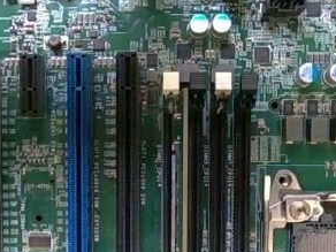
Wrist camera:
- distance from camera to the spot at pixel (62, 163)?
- 0.195 meters
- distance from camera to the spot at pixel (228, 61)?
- 0.201 meters
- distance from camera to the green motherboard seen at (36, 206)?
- 0.193 meters
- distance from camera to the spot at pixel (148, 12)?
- 0.203 meters
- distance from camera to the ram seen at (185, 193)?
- 0.191 meters
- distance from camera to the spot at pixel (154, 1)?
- 0.203 meters
